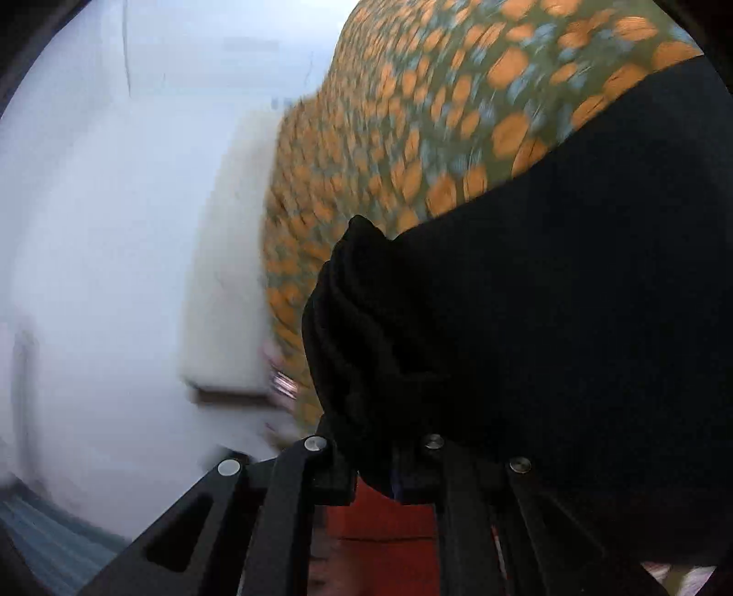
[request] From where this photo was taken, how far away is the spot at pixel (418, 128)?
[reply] 31.4 cm
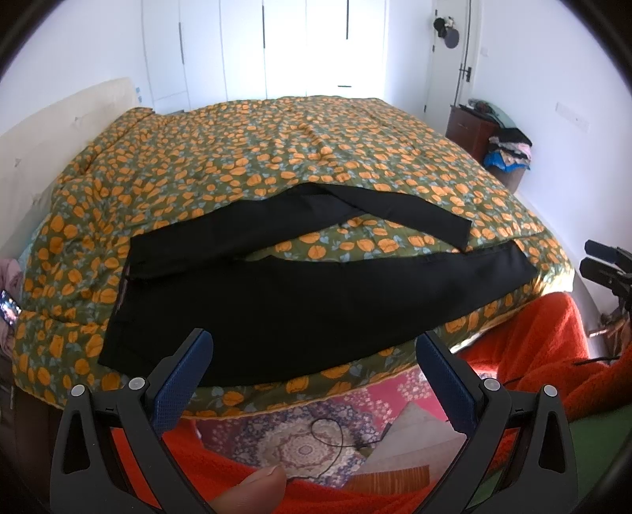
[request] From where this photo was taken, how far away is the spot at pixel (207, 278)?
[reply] 41.9 cm
